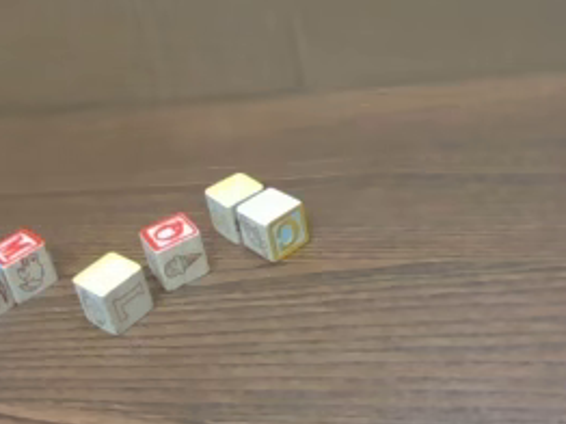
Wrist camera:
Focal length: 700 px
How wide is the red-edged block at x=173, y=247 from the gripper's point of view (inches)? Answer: 1.2 inches
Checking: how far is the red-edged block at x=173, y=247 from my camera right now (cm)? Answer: 41.5 centimetres
